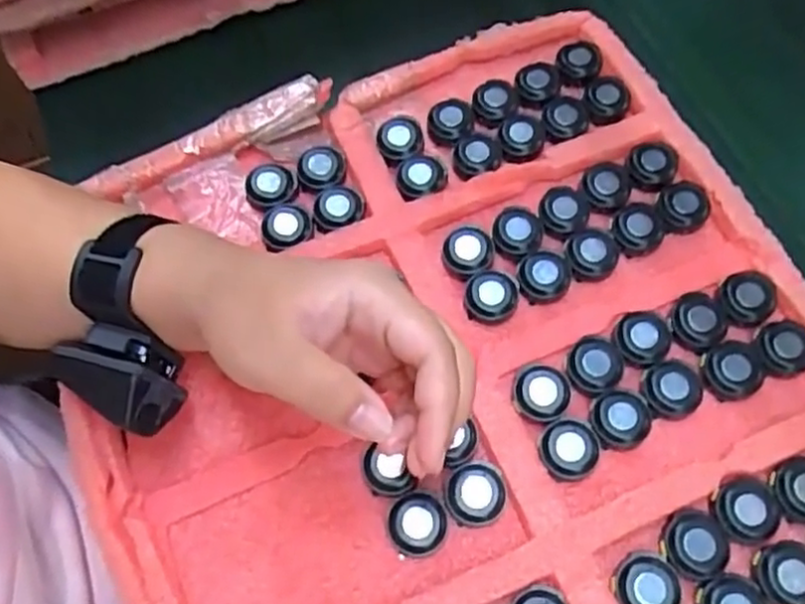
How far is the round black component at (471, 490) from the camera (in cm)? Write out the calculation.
Edges: (475, 462), (475, 526)
Actual size ≈ 3.1 cm
Apparent size = 526 − 462 = 64 px
Focal length ≈ 700 px
Depth = focal length × actual size / apparent size = 700 × 3.1 / 64 = 33.9 cm
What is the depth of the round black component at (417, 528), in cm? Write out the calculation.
Edges: (417, 492), (417, 556)
Actual size ≈ 3.1 cm
Apparent size = 556 − 492 = 64 px
Depth = focal length × actual size / apparent size = 700 × 3.1 / 64 = 33.9 cm
